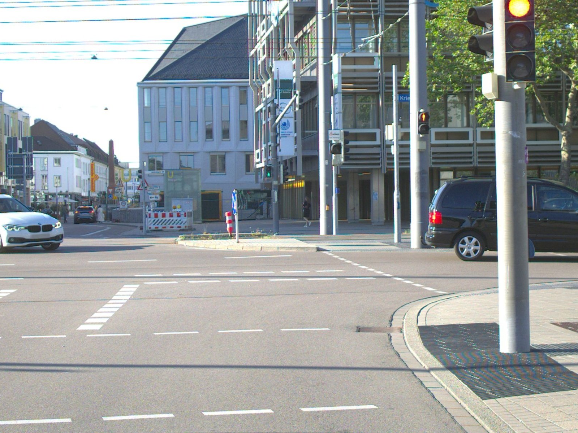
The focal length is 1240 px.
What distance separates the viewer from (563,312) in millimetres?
15092

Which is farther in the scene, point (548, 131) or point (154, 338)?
point (548, 131)

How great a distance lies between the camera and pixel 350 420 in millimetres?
8361

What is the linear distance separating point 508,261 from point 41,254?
1087 centimetres

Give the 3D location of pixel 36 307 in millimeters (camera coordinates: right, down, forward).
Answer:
(-3345, 1206, 16330)

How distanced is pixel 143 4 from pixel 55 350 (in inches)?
912

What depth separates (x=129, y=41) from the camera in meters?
34.0

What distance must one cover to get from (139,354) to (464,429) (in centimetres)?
428

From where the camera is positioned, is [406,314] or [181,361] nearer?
[181,361]

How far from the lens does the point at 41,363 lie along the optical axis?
36.1 ft

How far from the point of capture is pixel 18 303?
1718 cm

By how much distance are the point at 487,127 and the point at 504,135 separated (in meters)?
1.66

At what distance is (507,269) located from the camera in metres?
23.7

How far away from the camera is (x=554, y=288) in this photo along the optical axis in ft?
63.2

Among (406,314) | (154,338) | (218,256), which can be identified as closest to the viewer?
(154,338)

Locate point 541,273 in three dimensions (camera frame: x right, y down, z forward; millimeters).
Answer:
(4620, 1044, 22760)

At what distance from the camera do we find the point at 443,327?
548 inches

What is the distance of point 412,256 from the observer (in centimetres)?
2662

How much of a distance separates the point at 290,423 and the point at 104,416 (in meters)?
1.33

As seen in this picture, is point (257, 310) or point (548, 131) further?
point (548, 131)

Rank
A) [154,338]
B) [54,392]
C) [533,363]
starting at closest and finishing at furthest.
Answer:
[54,392] → [533,363] → [154,338]

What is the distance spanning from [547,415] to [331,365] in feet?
9.32

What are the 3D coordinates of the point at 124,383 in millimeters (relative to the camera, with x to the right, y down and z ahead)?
(-1310, 1324, 9837)
